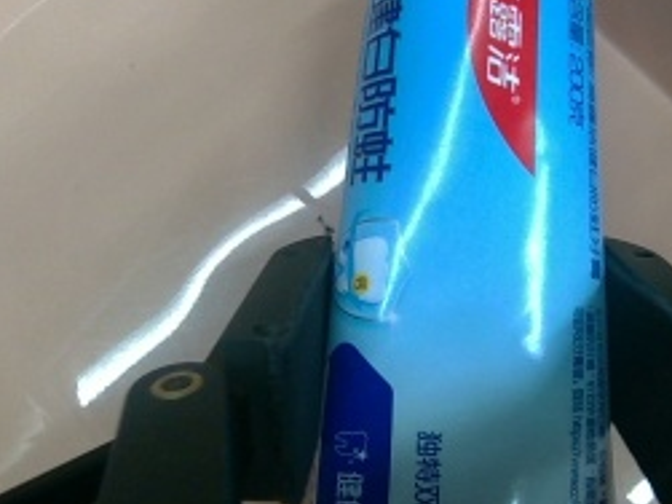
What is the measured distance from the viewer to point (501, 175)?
7.6 centimetres

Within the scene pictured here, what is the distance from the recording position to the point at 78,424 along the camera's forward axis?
12.9 cm

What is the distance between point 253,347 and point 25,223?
9.0cm

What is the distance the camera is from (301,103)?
12.9 cm

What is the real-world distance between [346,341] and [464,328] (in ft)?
0.053

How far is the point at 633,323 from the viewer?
7.5cm

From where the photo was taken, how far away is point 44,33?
14.0 centimetres

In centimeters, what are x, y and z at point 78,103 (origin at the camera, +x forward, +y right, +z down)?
(13.7, -5.7, -3.3)

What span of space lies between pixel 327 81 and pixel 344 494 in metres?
0.088

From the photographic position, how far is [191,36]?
0.134 meters

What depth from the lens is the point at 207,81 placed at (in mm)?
133

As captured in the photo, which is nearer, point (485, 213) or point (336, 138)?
point (485, 213)

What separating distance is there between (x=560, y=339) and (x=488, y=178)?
0.023m

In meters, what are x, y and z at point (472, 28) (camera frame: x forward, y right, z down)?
(0.081, 0.020, -0.032)

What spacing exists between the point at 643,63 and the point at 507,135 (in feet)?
0.205

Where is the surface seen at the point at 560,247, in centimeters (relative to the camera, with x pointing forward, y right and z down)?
(7.4, 3.0, -0.1)

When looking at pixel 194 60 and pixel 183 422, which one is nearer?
pixel 183 422

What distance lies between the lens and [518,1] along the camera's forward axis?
0.082 metres

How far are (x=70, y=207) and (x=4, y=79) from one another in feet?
0.113

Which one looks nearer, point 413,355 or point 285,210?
point 413,355

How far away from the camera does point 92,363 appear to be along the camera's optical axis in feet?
0.426
